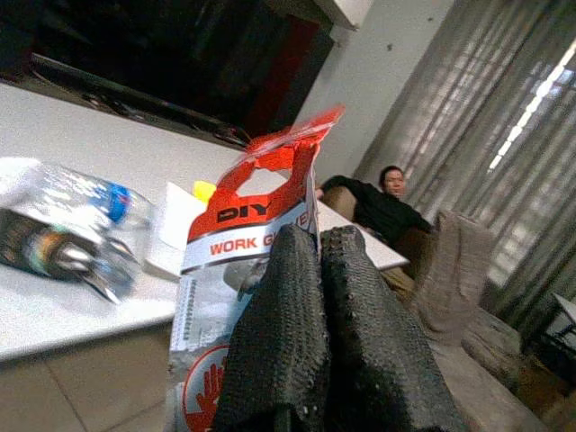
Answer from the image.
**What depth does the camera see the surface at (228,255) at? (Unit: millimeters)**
130 millimetres

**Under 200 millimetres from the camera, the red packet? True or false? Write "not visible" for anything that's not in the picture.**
True

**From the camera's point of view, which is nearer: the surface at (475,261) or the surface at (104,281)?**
The surface at (104,281)

